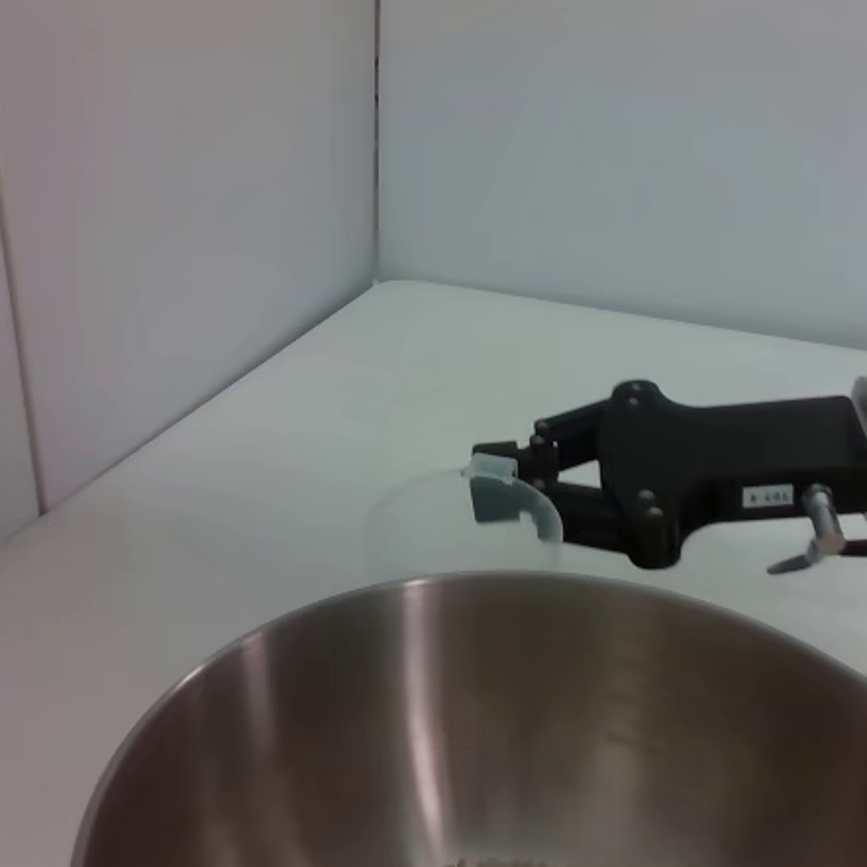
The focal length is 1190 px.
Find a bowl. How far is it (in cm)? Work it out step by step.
Position in the image: (410, 728)
Edge pixels: (561, 577), (561, 864)
Size in the image = 864 - 577 = 287 px
Physical size ~ 9.1 cm
Depth = focal length * physical size / size in the image = 1190 * 9.1 / 287 = 37.7 cm
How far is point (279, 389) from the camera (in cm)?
71.2
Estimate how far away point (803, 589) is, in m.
0.54
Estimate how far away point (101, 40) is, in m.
0.54
